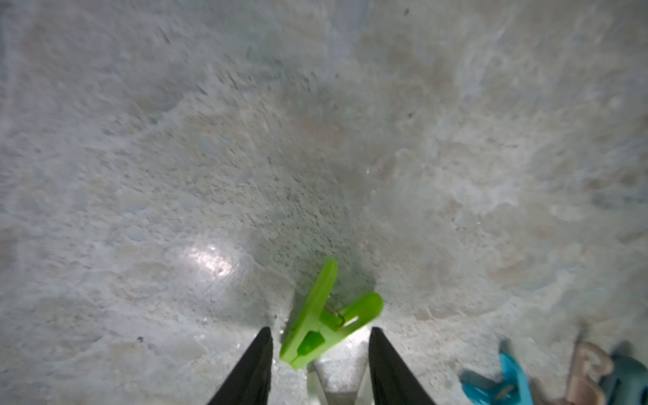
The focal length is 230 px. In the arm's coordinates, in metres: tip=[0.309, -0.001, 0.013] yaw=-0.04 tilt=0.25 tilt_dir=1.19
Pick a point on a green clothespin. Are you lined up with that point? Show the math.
Green clothespin: pixel (320, 328)
Going straight down, the gripper lands at: (320, 333)
Offset right in the picture ~ 0.000 m
Offset up in the picture ~ 0.003 m
Picture right, in the arm's axes = (cos(yaw), sin(yaw)) = (cos(-0.04), sin(-0.04)) = (0.999, -0.040)
Picture up, in the arm's axes = (-sin(yaw), cos(yaw)) = (0.040, 0.999)
Move = offset right * picture right + offset up * picture up = 0.000 * (0.999, -0.040) + 0.003 * (0.040, 0.999) = (0.000, 0.003) m
Target = tip + move = (0.309, -0.001) + (0.000, 0.003) = (0.309, 0.002) m
Length of the move = sqrt(0.000**2 + 0.003**2) = 0.003 m
Lined up (within 0.02 m)? 0.003 < 0.02, so yes
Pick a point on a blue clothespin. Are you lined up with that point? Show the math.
Blue clothespin: pixel (511, 393)
Going straight down, the gripper lands at: (320, 333)
Offset right in the picture ~ 0.100 m
Offset up in the picture ~ -0.044 m
Picture right, in the arm's axes = (cos(yaw), sin(yaw)) = (cos(-0.04), sin(-0.04)) = (0.999, -0.040)
Picture up, in the arm's axes = (-sin(yaw), cos(yaw)) = (0.040, 0.999)
Move = offset right * picture right + offset up * picture up = 0.100 * (0.999, -0.040) + (-0.044) * (0.040, 0.999) = (0.098, -0.048) m
Target = tip + move = (0.309, -0.001) + (0.098, -0.048) = (0.407, -0.049) m
Length of the move = sqrt(0.098**2 + (-0.048)**2) = 0.109 m
Lined up (within 0.02 m)? 0.109 >= 0.02, so no
